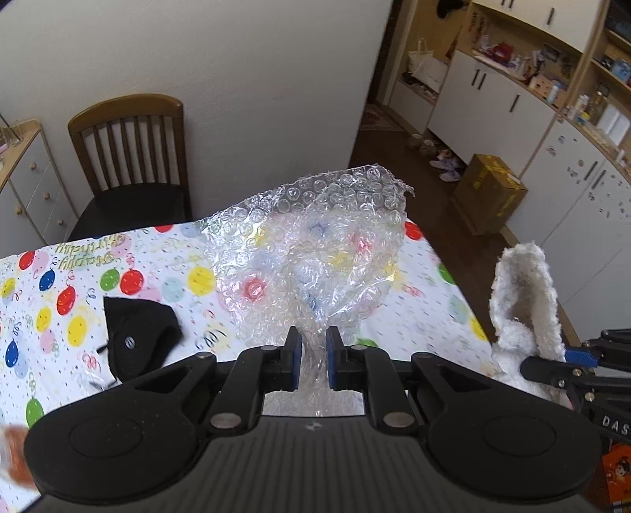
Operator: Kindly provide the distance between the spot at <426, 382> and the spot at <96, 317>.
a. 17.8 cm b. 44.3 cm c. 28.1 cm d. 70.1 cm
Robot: b
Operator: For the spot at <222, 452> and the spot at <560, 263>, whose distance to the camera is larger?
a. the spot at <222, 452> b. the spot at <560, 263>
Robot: b
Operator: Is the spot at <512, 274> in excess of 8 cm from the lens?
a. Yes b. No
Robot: a
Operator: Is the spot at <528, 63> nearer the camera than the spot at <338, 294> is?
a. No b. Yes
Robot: a
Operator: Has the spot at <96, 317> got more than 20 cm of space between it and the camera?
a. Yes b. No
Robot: a
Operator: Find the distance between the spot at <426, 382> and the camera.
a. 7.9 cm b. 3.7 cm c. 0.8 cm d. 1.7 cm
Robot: a
